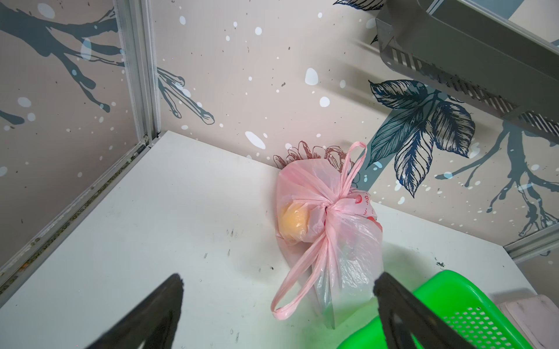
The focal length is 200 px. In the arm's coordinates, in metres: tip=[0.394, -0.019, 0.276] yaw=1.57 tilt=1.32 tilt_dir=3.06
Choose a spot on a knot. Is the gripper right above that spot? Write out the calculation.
Knot: at (331, 209)
Spot straight below the gripper: below the image
Offset right in the image ≈ 0.159 m
Offset up in the image ≈ 0.192 m
Image right, in the arm's axes = (cos(yaw), sin(yaw)) = (cos(1.57), sin(1.57)) = (0.001, 1.000)
Image up, in the arm's axes = (-sin(yaw), cos(yaw)) = (-1.000, 0.001)
Move = offset right × image right + offset up × image up = 0.159 × (0.001, 1.000) + 0.192 × (-1.000, 0.001) = (-0.192, 0.159) m
New position = tip + move = (0.394, -0.019) + (-0.192, 0.159) = (0.202, 0.140) m
Distance to move = √((-0.192)² + 0.159²) = 0.249 m
Lined up (within 0.02 m)? 0.249 ≥ 0.02, so no
